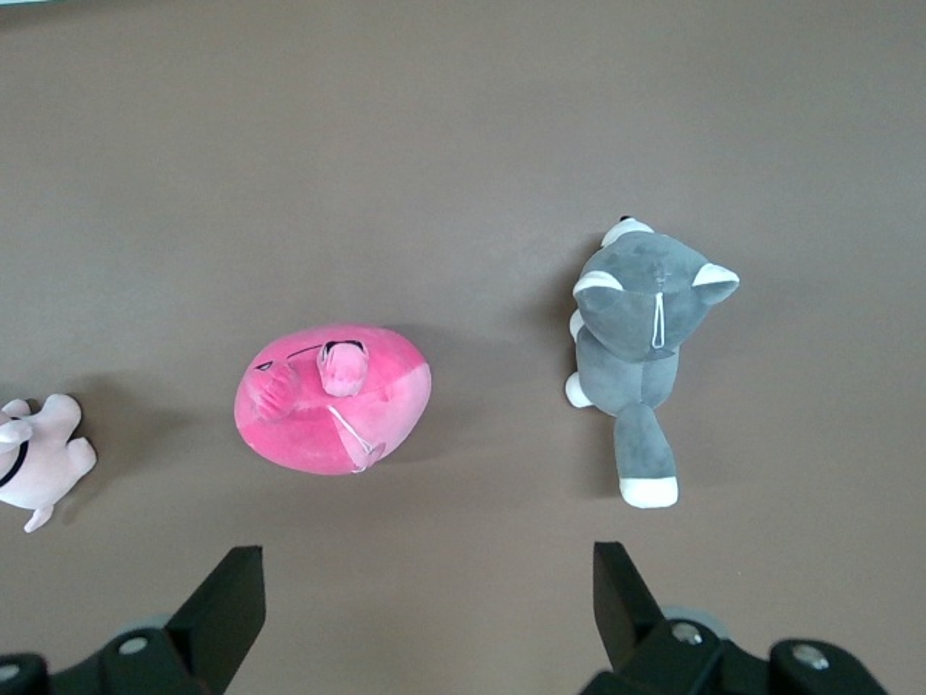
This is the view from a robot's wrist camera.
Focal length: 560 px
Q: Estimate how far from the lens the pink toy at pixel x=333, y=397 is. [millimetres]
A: 475 millimetres or so.
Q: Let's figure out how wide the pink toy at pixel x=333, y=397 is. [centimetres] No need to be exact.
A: 18 centimetres wide.
